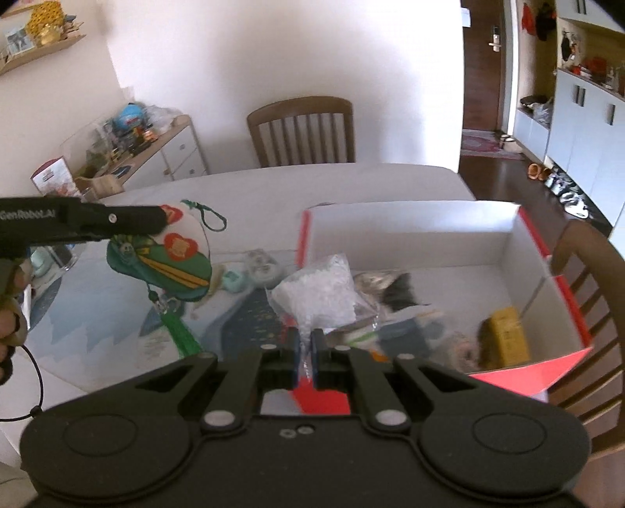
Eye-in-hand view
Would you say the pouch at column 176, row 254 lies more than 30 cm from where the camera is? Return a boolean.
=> false
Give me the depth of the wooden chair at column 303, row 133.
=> about 120.5 cm
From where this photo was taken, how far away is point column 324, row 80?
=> about 106.3 cm
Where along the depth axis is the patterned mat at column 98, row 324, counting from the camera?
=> about 41.4 cm
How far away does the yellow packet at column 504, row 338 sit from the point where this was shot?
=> about 25.0 cm
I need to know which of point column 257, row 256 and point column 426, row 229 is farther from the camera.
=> point column 257, row 256
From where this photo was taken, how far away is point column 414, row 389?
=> about 7.0 cm
